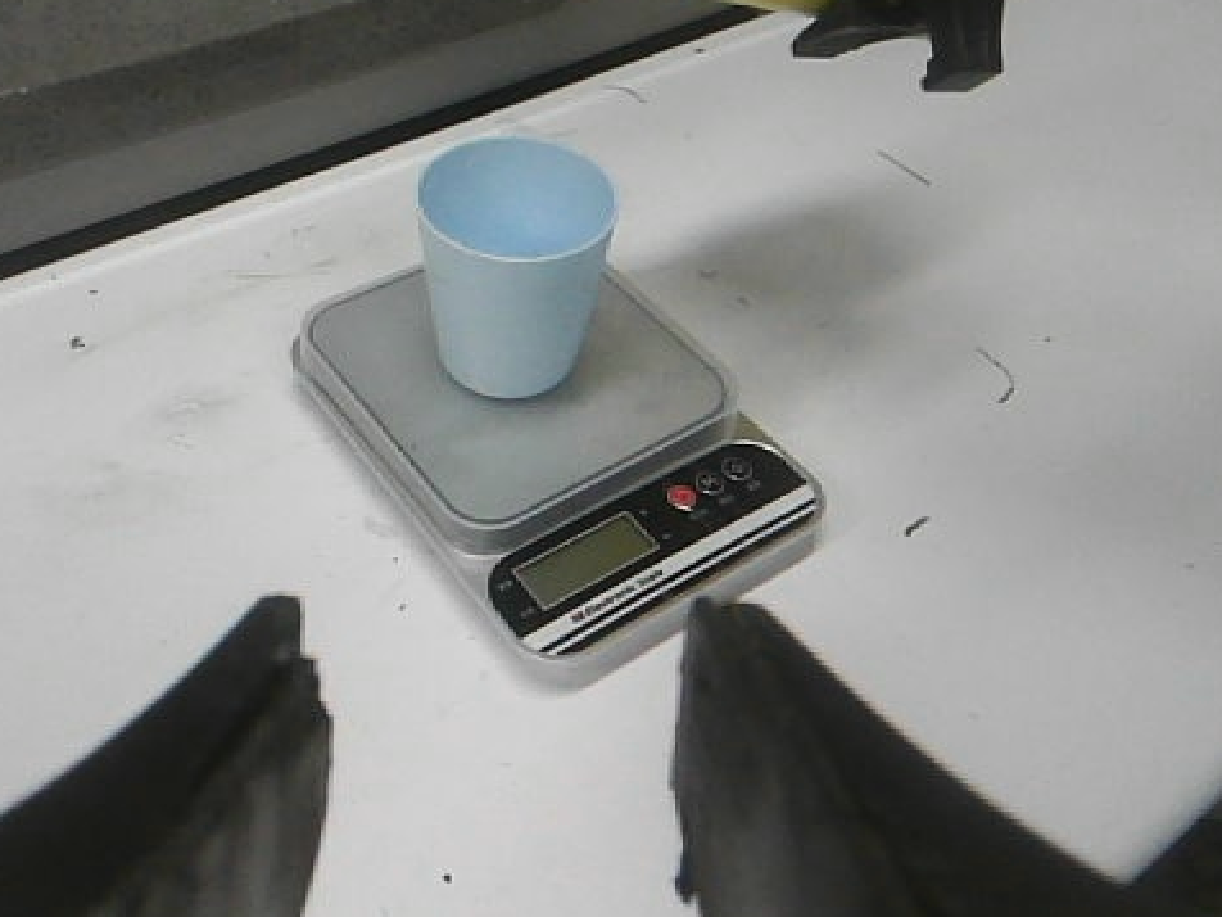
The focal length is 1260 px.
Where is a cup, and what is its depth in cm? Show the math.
Pixel: (519, 211)
Edge pixels: (517, 137), (517, 396)
Apparent span = 396 - 137 = 259 px
True span ≈ 10.0 cm
Distance = focal length * true span / apparent span = 1260 * 10.0 / 259 = 48.6 cm
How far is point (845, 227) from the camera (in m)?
0.662
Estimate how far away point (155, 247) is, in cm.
62.3
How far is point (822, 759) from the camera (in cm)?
9.0
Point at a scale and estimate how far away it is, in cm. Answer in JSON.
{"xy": [609, 499], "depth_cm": 48.6}
